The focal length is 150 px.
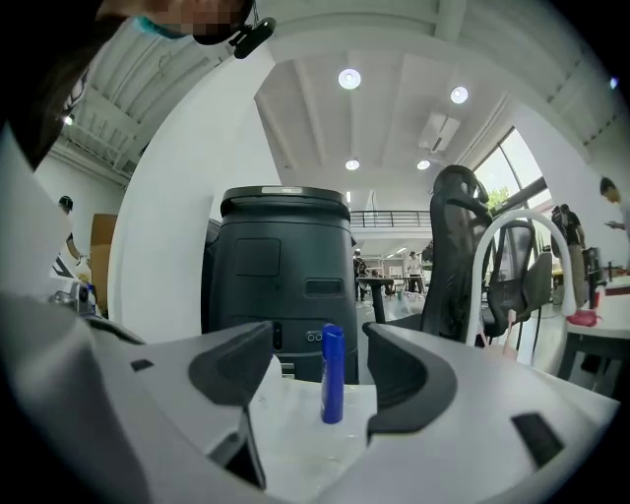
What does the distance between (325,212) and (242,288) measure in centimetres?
39.1

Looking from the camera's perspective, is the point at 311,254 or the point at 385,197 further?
the point at 385,197

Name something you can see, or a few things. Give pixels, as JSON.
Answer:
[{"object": "tube", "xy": [332, 374]}]

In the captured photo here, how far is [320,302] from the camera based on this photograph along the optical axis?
0.465 meters

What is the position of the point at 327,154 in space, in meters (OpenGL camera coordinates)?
(0.389, 3.703, -5.107)

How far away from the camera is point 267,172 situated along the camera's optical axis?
8.881 ft

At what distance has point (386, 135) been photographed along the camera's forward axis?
385.9 centimetres

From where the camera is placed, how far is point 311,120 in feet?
12.387

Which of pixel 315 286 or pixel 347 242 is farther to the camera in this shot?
pixel 347 242

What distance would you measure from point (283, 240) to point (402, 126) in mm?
5346

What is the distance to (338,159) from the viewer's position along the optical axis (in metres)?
5.252

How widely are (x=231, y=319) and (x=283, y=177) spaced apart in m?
6.707

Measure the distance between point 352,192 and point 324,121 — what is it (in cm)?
308.6

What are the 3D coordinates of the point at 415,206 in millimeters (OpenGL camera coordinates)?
(4430, 1986, -5806)

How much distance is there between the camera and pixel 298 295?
0.456 m

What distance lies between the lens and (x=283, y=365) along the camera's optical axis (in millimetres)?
403

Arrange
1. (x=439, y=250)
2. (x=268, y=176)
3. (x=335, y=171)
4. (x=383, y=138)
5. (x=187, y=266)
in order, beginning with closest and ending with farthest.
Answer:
(x=187, y=266), (x=439, y=250), (x=268, y=176), (x=383, y=138), (x=335, y=171)

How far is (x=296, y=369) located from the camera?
405 mm
